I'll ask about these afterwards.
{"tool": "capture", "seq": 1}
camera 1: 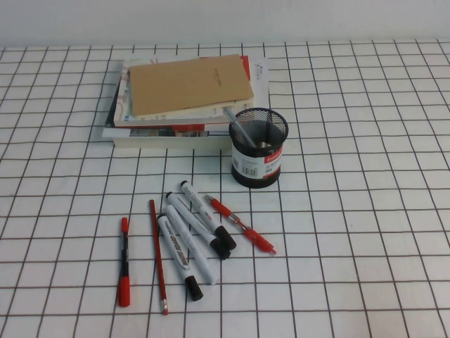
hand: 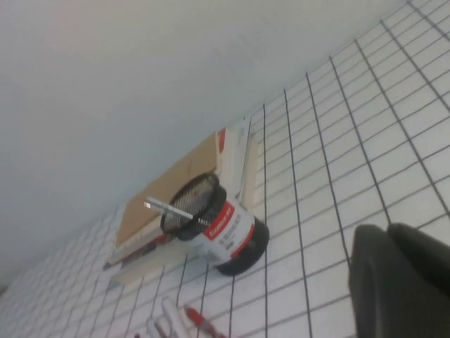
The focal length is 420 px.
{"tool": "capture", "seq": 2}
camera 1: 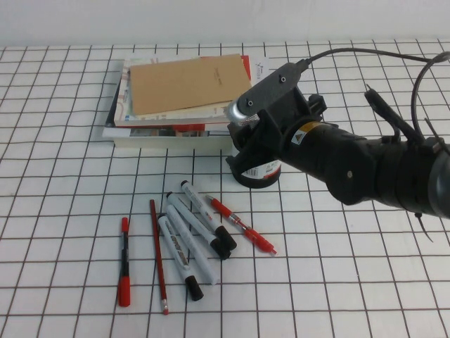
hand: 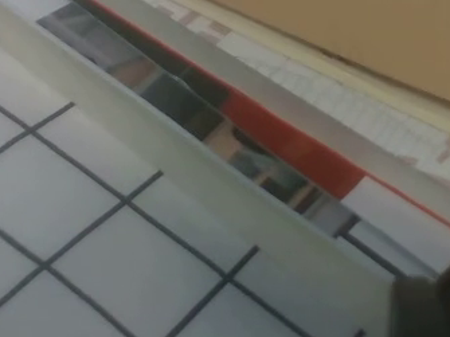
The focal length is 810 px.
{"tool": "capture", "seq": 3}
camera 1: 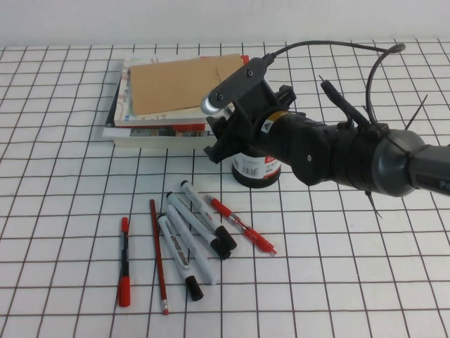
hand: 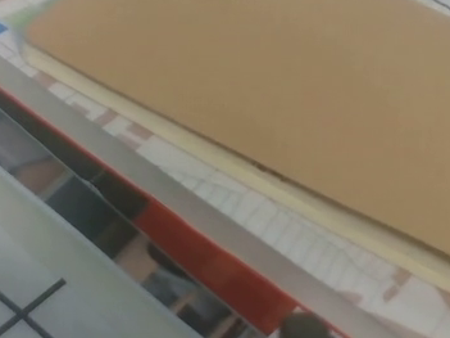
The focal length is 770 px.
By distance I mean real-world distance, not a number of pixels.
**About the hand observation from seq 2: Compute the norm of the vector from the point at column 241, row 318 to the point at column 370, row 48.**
101 mm

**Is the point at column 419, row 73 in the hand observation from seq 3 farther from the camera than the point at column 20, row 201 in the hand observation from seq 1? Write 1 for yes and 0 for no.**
0

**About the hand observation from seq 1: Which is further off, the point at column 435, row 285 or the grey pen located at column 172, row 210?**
the grey pen located at column 172, row 210

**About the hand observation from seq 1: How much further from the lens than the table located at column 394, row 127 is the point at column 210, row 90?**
268 mm

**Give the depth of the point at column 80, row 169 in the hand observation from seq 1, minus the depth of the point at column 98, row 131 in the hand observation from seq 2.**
534 mm

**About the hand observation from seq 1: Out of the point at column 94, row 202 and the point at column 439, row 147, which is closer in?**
the point at column 439, row 147

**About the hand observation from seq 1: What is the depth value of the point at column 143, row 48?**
674 mm

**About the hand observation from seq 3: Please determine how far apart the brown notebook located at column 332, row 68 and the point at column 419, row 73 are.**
34 mm

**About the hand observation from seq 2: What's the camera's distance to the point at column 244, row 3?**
281 mm

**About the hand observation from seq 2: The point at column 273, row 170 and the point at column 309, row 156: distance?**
14 mm

